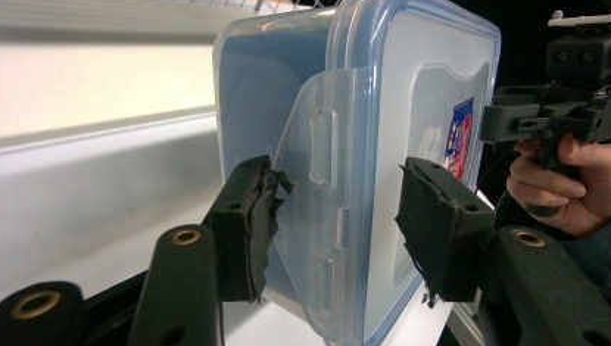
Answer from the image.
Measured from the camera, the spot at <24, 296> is 5.6 centimetres away.
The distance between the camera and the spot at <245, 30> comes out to 12.5 centimetres.
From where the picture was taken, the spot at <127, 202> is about 21.7 centimetres away.
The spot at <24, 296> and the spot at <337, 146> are 7.6 centimetres apart.
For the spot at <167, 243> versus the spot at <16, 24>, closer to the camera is the spot at <167, 243>.
